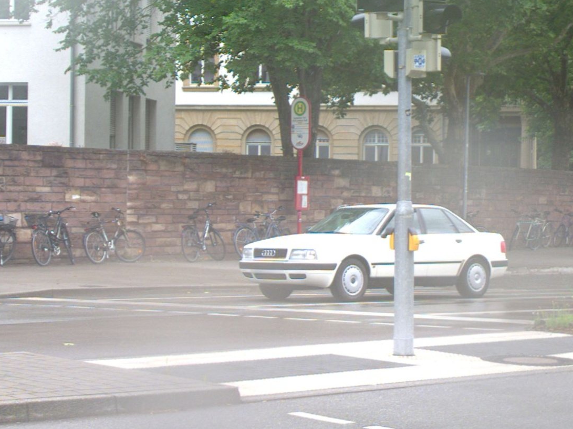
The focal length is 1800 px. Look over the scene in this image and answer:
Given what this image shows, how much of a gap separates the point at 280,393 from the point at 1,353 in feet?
7.87

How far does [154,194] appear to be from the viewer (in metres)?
36.3

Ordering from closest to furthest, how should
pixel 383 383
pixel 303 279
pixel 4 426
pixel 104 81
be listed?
1. pixel 4 426
2. pixel 383 383
3. pixel 303 279
4. pixel 104 81

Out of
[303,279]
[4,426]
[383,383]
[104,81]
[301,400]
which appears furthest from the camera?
[104,81]

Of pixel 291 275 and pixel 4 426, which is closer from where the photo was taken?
pixel 4 426

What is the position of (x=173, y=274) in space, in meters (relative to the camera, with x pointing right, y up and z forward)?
(-1.97, -1.03, 31.31)

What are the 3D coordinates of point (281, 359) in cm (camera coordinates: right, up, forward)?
(-4, -115, 1430)

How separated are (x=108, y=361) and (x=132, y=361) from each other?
19cm

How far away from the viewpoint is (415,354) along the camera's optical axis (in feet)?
48.0

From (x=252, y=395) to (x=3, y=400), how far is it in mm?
1885

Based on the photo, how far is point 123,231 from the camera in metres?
35.6

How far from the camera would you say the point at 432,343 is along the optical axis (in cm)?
1591

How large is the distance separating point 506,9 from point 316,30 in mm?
4932

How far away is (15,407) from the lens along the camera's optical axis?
10650 millimetres

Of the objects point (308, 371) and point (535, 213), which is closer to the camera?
point (308, 371)

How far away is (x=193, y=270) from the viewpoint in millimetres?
32370

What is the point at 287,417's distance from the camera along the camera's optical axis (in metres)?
11.2

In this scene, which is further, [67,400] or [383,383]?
[383,383]

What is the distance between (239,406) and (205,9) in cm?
2674

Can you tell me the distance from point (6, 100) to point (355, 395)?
3585 centimetres

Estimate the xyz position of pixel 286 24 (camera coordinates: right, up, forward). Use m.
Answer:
(0.00, 3.73, 35.62)

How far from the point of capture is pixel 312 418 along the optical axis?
442 inches

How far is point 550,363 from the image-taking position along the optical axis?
1469 cm
